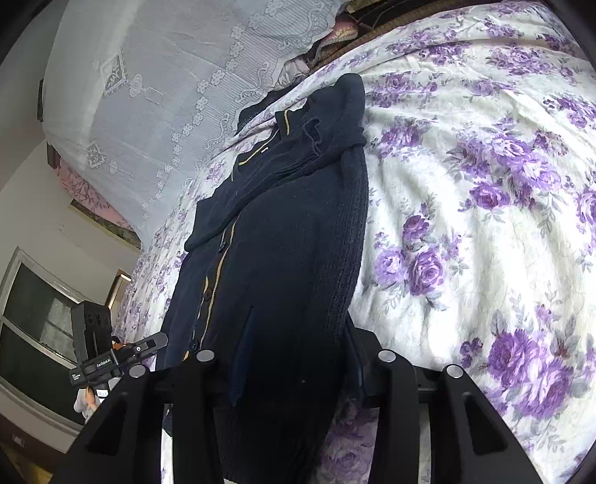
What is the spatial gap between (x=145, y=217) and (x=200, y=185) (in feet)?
2.11

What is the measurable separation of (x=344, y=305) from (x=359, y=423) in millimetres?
59

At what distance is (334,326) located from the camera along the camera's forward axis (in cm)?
10.9

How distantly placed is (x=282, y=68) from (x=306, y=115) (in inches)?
14.45

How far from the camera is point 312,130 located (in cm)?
23.3

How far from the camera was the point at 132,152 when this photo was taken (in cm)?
73.6

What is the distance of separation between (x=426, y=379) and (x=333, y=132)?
21.0cm

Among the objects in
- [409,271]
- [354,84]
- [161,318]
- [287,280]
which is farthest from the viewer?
[161,318]

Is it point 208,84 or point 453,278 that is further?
point 208,84

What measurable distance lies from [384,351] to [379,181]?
0.373 ft

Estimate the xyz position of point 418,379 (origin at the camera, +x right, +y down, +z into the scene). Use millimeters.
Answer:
(42, 47, 63)

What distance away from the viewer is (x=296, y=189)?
0.644 ft

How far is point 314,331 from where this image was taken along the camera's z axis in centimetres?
11.3

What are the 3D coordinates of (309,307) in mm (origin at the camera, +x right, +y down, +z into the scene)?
(6, 35, 121)

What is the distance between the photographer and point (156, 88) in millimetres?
540

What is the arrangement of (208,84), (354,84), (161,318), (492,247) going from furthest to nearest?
(208,84)
(161,318)
(354,84)
(492,247)

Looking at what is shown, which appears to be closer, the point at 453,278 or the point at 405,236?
the point at 453,278

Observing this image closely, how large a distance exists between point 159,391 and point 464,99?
0.24m

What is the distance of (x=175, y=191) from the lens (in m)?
0.90

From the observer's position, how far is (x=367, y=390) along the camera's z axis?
62 millimetres

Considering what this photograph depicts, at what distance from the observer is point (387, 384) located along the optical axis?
0.06 m

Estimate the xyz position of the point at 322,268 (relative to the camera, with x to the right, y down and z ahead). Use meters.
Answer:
(0.014, 0.015, 0.131)

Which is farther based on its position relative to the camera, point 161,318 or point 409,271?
point 161,318
